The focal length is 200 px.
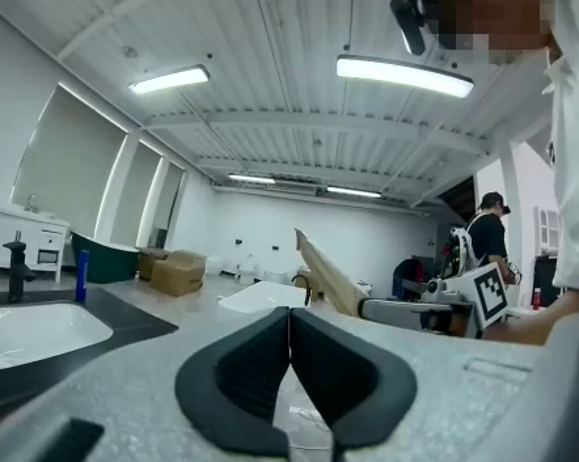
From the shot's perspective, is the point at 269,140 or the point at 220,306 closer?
the point at 220,306

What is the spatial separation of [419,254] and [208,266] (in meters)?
5.613

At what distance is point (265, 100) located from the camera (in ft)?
7.412

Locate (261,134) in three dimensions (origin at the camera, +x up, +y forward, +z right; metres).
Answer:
(1.658, 3.129, -0.485)

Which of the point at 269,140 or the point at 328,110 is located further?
the point at 269,140

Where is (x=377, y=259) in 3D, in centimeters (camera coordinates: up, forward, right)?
(-76.3, 483.3, 225.4)

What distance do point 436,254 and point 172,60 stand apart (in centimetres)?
671.7

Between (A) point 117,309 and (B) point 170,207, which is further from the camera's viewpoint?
(B) point 170,207

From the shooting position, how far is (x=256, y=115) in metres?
2.506

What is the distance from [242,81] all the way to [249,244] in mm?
3978

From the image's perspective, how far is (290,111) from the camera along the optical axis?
2.431 meters

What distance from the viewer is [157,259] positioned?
3166 millimetres

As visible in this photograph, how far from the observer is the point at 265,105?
2.368 m

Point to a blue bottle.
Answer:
(81, 275)

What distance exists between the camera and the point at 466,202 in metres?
3.537

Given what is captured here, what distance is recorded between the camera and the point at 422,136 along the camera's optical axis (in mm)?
2157

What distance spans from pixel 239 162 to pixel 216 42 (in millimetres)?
2919

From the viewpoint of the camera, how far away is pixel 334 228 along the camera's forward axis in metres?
4.993

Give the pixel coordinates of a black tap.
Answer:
(16,263)
